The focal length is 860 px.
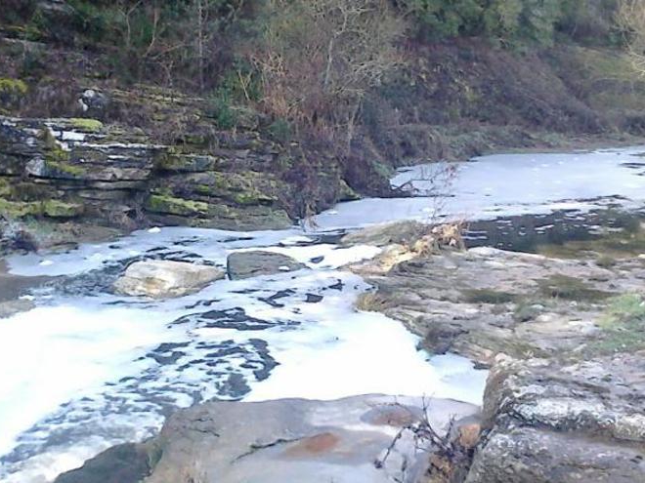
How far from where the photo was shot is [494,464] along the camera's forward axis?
175 inches

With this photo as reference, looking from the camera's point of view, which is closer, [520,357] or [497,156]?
[520,357]

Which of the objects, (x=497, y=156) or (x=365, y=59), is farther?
(x=497, y=156)

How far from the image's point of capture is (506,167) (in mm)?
23554

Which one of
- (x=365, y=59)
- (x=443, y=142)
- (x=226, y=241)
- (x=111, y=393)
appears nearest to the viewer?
(x=111, y=393)

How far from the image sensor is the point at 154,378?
23.8 ft

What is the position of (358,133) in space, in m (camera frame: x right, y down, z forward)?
(0.81, -2.47, 19.58)

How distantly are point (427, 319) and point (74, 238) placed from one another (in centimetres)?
591

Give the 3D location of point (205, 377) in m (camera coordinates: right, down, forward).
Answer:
(-1.00, 1.17, 7.32)

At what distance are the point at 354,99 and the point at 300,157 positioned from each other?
2.90 metres

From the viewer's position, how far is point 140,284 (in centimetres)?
983

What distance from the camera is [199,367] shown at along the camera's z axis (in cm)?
754

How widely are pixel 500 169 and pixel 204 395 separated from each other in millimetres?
17341

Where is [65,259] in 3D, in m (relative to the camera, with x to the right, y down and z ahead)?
(-3.41, 0.23, 11.30)

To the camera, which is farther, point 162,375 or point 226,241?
point 226,241

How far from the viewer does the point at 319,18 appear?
57.2ft

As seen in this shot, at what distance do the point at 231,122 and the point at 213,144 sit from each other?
64 centimetres

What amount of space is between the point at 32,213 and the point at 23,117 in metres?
1.68

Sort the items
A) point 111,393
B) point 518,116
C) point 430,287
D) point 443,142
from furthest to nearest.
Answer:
1. point 518,116
2. point 443,142
3. point 430,287
4. point 111,393

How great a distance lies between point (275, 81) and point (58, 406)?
34.6ft

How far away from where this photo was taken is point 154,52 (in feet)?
50.7

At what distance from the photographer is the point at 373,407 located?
635cm

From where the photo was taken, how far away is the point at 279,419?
6.18 meters
